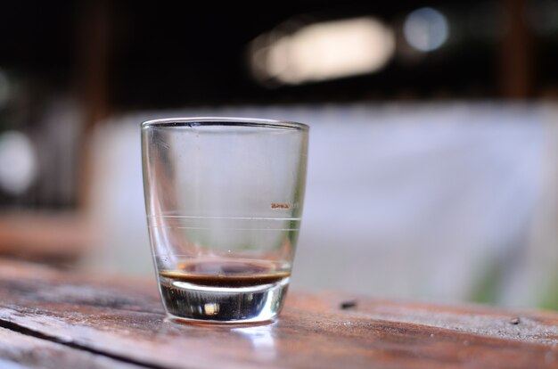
Along whichever side is longest, how long is the glass base? In centimeters, please. -> 3.9 cm
How much does the glass rim measure along its longest side? In centimeters, please. -> 5.3 cm
Jaw opening for the clear glass cup? In centimeters, please. -> 5.0 cm
How far away from the viewer does the glass rim sit? In centimeters, please. -> 33.7 cm
